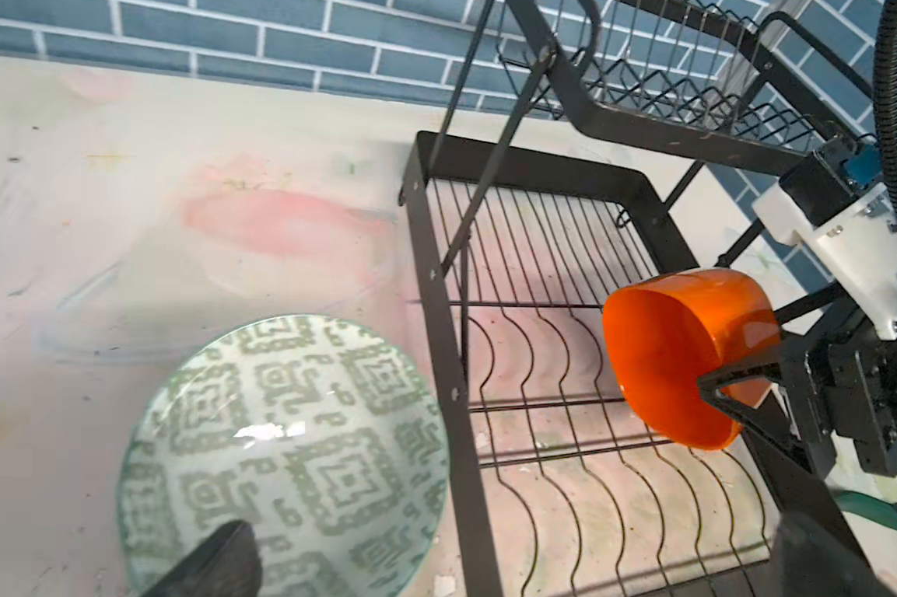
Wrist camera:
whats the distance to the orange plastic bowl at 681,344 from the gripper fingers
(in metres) Looks like 0.329 metres.
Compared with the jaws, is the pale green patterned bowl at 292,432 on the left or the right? Left, judging by the image.
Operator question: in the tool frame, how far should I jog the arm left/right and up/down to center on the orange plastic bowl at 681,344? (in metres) Go 0.134 metres right and 0.157 metres down.
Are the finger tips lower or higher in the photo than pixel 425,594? In the photo, the finger tips appear higher than pixel 425,594.
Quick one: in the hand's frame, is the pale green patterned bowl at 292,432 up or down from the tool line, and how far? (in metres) Go 0.103 metres down.
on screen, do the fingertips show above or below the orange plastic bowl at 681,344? In the frame, the fingertips are below the orange plastic bowl at 681,344.
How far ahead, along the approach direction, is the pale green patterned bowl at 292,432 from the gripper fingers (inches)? Around 5.0 inches to go.
